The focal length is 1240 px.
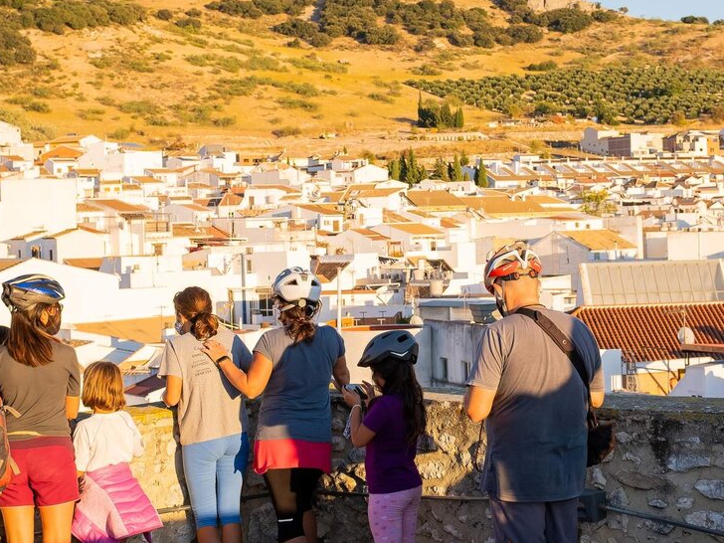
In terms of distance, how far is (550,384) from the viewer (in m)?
4.51

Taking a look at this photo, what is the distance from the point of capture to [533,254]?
472 cm

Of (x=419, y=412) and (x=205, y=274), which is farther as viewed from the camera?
(x=205, y=274)

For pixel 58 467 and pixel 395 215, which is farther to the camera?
pixel 395 215

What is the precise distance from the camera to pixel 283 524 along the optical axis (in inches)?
224

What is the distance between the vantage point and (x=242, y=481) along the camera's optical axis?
19.3 feet

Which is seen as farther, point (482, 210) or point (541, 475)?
point (482, 210)

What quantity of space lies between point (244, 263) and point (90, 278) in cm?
361

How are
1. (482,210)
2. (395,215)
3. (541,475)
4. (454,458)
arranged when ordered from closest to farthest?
(541,475) < (454,458) < (395,215) < (482,210)

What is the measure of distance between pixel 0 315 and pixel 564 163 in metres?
56.2

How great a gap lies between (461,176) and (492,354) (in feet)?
219

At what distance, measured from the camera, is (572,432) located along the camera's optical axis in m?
4.57

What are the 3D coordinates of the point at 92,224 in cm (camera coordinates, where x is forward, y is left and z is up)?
(3733, 806, 142)

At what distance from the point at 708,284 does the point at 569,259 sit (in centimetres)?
844

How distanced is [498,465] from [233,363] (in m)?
1.49

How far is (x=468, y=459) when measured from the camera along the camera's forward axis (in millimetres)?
5485

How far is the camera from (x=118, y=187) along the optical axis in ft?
158

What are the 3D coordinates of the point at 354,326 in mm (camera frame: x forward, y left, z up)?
(22114, 132, -981)

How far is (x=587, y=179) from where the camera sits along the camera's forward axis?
7009 centimetres

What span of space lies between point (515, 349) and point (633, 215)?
4850 cm

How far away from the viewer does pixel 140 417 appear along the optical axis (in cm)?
574

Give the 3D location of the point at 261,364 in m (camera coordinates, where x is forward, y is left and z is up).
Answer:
(5.53, 0.45, -0.41)

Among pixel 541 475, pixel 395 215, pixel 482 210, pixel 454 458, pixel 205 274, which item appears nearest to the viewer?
pixel 541 475
